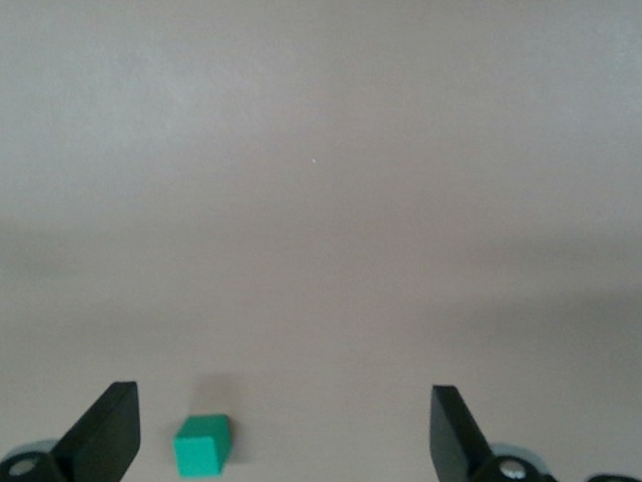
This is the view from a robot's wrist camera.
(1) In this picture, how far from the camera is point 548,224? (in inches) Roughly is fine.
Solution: 21 in.
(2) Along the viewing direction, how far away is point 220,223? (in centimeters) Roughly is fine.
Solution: 56 cm.
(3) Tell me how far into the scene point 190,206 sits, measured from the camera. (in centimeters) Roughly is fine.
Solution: 56 cm.
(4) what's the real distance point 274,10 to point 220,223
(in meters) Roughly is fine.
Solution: 0.24 m.
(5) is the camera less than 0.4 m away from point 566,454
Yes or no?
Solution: No.
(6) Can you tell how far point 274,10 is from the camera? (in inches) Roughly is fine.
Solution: 20 in.
